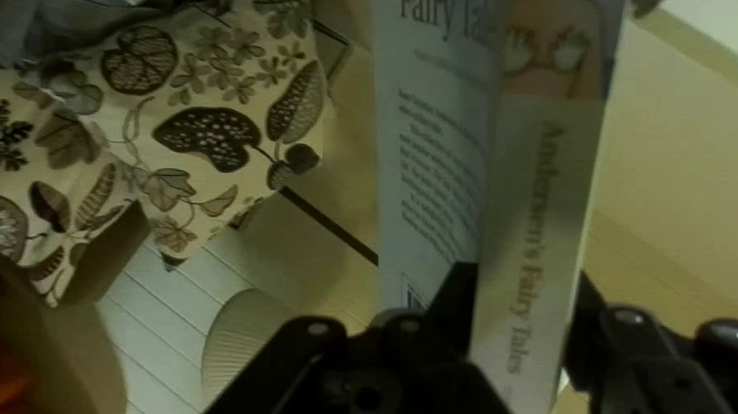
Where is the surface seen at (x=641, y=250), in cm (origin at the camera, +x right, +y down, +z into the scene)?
(50.8, 8.2, 108.7)

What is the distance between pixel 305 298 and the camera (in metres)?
1.325

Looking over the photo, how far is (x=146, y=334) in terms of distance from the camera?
1.374 m

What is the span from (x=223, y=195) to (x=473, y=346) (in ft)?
3.002

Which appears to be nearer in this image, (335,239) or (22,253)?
(22,253)

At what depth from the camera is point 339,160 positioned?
1.263 meters

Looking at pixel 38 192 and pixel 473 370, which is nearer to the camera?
pixel 473 370

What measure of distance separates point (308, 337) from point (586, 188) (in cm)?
6.1

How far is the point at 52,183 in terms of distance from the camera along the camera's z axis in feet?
3.248

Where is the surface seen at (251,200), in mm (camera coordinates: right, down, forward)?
(-199, -10, 1037)

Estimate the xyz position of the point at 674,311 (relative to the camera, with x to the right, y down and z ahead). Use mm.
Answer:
(569, 196, 1082)

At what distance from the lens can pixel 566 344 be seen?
13.3 cm

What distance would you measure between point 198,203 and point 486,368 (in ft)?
3.068

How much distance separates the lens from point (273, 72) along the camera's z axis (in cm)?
92.7

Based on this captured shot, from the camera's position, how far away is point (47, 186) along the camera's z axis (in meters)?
0.989

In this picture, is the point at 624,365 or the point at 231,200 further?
the point at 231,200

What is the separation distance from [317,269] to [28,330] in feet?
2.115

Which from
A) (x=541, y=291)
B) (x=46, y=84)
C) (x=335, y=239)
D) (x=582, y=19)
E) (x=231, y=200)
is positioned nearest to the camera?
(x=582, y=19)

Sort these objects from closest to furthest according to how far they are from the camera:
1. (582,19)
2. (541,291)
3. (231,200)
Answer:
(582,19)
(541,291)
(231,200)

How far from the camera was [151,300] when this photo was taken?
53.79 inches

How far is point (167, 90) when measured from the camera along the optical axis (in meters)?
0.895

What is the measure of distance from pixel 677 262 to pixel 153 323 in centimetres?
109.3

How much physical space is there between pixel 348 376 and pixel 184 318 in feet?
4.384
